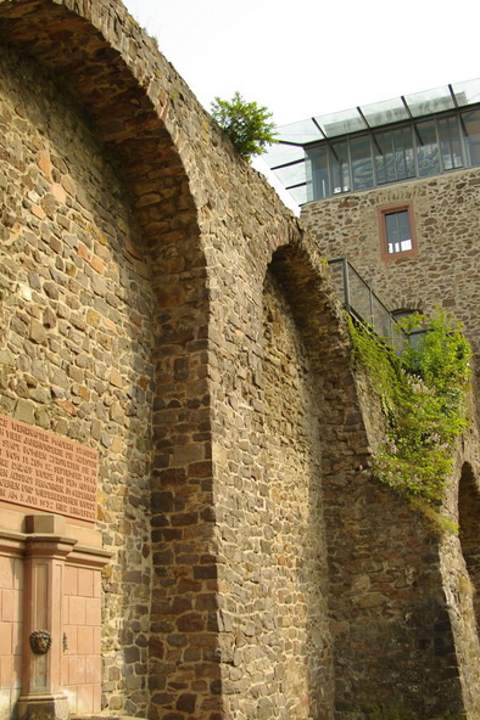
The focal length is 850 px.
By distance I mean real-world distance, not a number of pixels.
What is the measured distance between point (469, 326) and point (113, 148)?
1258 cm

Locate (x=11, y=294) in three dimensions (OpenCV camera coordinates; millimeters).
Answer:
(-1663, -472, 6292)

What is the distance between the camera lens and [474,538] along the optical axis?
57.0 feet

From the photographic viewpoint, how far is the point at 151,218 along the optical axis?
8.25 meters

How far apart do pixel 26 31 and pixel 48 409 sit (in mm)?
2929

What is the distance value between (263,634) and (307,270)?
16.8 ft

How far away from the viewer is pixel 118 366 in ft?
24.8

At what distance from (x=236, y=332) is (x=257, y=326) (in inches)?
22.7

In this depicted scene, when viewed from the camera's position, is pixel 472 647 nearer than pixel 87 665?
No

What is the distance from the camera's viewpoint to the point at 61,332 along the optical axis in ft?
22.4

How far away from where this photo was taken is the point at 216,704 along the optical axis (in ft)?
22.4

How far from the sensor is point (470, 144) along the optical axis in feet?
67.7

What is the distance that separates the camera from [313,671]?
34.2 ft

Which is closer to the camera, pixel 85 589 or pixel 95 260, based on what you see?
pixel 85 589

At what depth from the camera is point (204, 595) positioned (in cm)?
720

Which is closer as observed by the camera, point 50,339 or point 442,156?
point 50,339

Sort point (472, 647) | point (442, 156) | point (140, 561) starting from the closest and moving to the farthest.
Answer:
point (140, 561), point (472, 647), point (442, 156)

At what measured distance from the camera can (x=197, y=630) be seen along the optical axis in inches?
280

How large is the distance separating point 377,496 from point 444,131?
40.5 ft

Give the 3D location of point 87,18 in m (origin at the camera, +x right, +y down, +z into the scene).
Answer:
(-1.19, -2.66, 6.81)

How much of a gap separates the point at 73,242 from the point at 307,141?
1604 centimetres

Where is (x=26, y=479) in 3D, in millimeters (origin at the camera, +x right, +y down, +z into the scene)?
(-1480, 834, 5920)

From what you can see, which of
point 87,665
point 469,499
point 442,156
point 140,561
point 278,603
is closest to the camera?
point 87,665
